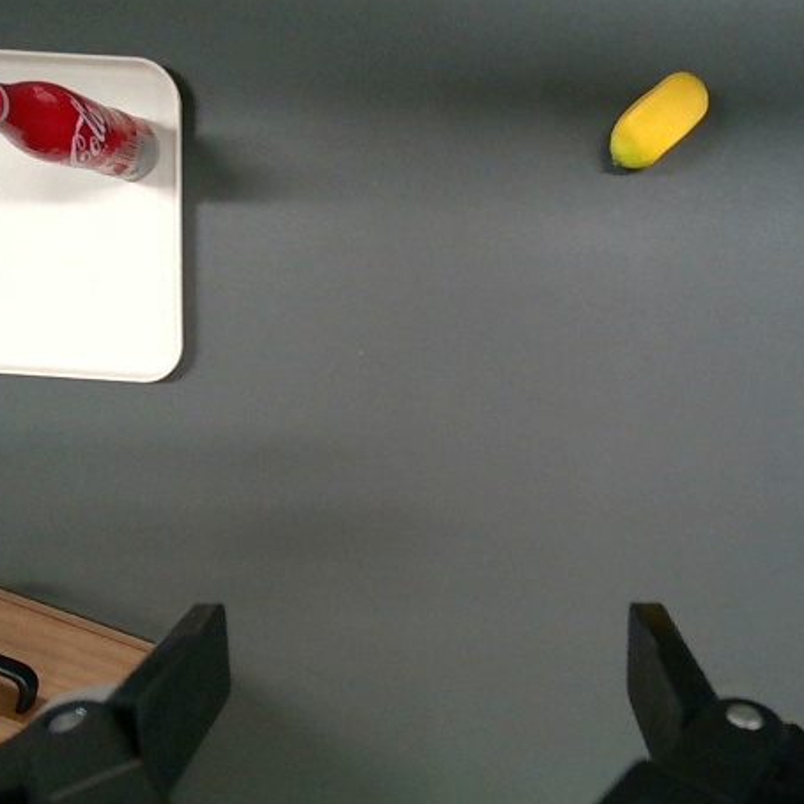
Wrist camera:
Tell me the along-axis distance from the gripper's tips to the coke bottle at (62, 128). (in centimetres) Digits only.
31.8
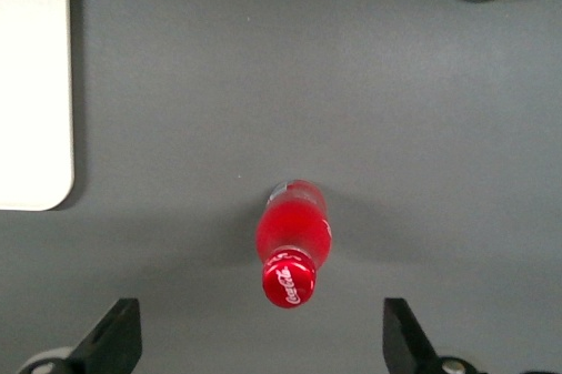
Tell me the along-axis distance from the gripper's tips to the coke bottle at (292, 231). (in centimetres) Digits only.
10.4
